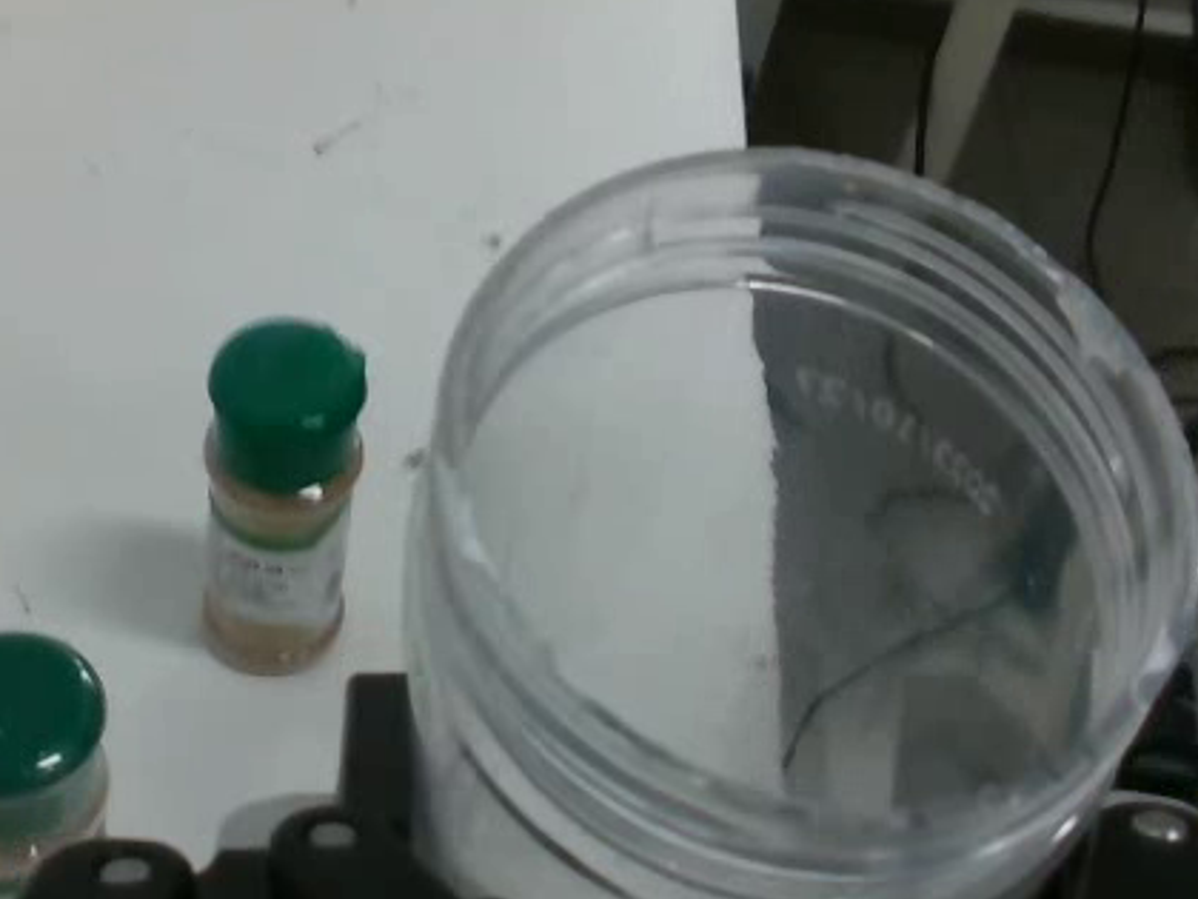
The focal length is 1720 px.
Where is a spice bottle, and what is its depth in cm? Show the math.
Position in the image: (286, 383)
Edges: (213, 493), (349, 499)
Apparent span = sqrt((349 - 213)^2 + (499 - 493)^2) = 136 px
Real span: about 3.2 cm
Distance from the camera = focal length * real span / apparent span = 1720 * 3.2 / 136 = 40.5 cm
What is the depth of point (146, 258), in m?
0.543
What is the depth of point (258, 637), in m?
0.443
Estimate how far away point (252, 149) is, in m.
0.577
